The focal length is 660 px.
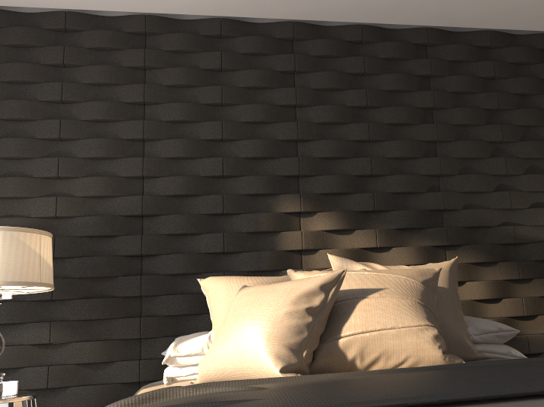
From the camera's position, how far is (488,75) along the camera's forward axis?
376 centimetres

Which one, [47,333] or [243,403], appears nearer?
[243,403]

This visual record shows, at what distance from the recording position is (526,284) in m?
3.57

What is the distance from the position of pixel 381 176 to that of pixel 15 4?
6.89 feet

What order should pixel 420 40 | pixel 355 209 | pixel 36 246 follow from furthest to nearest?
pixel 420 40 > pixel 355 209 > pixel 36 246

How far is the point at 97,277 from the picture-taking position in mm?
3350

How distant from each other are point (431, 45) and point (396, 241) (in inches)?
47.5

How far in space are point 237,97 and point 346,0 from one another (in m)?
0.79

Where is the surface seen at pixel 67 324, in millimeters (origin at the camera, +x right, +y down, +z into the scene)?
(-951, 562, 3280)

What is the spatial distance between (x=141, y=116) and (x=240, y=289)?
4.27ft

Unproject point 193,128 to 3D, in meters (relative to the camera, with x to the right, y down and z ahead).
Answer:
(-0.41, -0.40, 3.55)

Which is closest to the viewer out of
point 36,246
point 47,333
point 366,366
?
point 366,366

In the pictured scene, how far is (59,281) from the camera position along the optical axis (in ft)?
10.8

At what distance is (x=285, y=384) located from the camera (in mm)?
1917

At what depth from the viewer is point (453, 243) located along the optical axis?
3.54 m

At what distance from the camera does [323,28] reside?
3.75 m

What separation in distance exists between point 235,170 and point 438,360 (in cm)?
159

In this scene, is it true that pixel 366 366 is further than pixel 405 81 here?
No

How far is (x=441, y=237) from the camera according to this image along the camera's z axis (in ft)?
11.6

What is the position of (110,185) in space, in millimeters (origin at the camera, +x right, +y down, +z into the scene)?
(-799, -95, 3419)

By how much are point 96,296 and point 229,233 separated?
70 centimetres

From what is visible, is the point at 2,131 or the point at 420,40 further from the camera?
the point at 420,40

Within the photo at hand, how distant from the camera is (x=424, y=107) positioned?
370 centimetres
